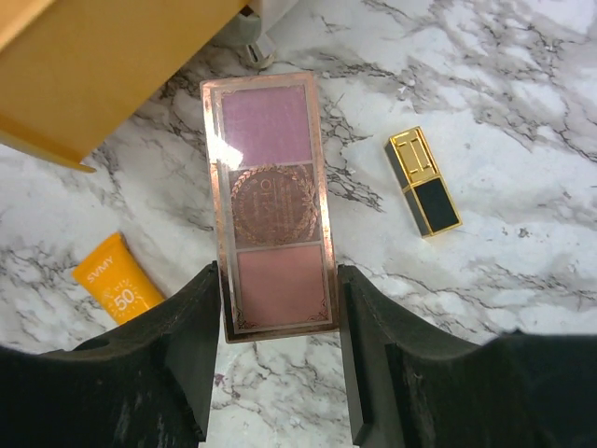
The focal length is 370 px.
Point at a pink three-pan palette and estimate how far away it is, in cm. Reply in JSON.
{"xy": [276, 261], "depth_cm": 14.5}
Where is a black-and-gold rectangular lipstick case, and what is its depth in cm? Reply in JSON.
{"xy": [430, 201], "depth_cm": 24.8}
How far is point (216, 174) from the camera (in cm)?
14.5
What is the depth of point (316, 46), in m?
0.289
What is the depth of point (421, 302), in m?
0.262
